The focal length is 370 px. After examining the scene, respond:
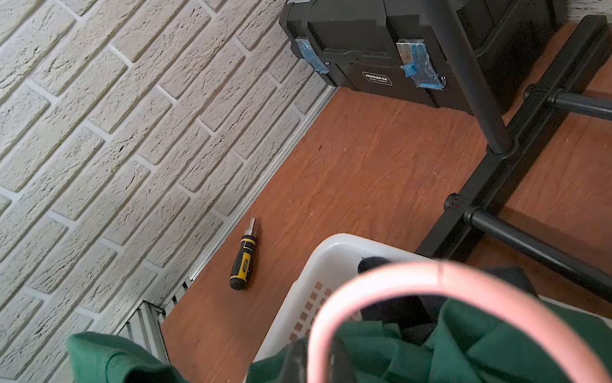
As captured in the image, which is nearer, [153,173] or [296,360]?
[296,360]

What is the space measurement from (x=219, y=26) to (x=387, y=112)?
34.6cm

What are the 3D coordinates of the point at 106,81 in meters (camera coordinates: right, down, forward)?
(-0.327, -0.170, 0.604)

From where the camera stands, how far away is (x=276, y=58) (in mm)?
746

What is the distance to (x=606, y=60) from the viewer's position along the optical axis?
40.3 centimetres

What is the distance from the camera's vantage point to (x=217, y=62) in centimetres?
68.6

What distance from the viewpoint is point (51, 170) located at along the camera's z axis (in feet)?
2.00

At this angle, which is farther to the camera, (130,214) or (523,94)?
(130,214)

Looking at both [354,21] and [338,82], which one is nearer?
[354,21]

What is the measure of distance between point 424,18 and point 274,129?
45.3cm

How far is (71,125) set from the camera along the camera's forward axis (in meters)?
0.60

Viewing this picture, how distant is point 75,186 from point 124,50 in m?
0.23

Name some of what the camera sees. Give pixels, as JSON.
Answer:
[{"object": "pink hanger", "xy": [466, 279]}, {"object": "black t-shirt", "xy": [401, 319]}]

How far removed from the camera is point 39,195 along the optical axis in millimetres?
612

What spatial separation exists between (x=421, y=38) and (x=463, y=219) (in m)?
0.20

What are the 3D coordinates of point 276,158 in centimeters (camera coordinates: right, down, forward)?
(-6.5, -7.0, 80.9)

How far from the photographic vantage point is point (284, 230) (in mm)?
618

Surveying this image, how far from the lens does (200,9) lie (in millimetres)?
642
